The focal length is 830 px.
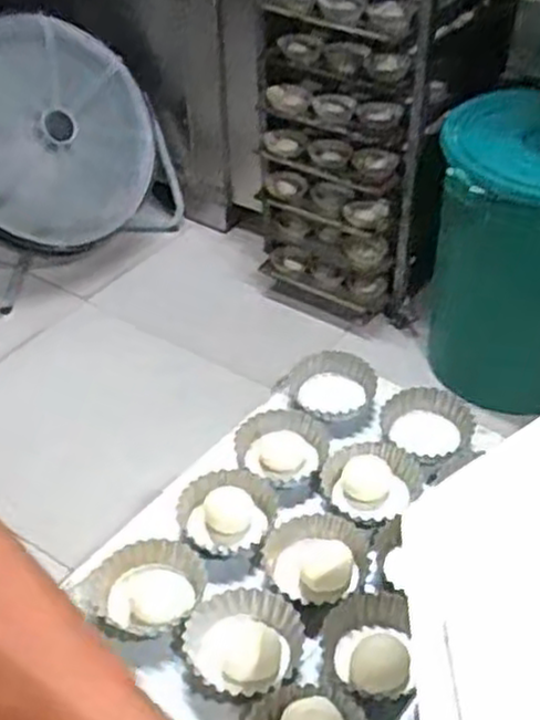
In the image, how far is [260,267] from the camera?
6.944ft

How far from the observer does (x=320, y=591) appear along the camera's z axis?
29.21 inches

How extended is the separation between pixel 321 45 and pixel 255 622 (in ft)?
4.606

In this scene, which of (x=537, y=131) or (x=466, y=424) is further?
(x=537, y=131)

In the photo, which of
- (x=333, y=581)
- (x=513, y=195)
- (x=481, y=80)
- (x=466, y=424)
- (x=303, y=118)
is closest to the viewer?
(x=333, y=581)

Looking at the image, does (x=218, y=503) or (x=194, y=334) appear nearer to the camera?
(x=218, y=503)

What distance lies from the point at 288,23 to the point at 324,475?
1236 mm

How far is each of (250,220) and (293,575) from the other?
5.086ft

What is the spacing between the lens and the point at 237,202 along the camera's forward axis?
7.232ft

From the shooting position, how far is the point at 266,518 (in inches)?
31.93

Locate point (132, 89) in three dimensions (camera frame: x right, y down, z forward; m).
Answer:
(-0.343, -0.675, 2.120)

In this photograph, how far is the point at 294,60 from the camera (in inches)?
71.79

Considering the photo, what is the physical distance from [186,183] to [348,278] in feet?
2.091

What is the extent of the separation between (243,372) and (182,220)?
1.991 ft

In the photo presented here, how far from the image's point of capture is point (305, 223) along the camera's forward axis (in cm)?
199.1

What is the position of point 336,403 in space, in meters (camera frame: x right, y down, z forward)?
(0.074, 0.048, 0.917)

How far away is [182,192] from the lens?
2366mm

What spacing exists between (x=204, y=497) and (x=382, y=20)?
128.1 centimetres

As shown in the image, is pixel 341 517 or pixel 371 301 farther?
pixel 371 301

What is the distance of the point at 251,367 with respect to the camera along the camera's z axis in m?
1.942

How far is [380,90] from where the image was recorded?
1.816 meters

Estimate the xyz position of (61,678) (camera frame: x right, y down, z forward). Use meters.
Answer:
(-0.069, 0.105, 0.271)

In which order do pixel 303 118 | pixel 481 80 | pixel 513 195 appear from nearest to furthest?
pixel 513 195, pixel 303 118, pixel 481 80
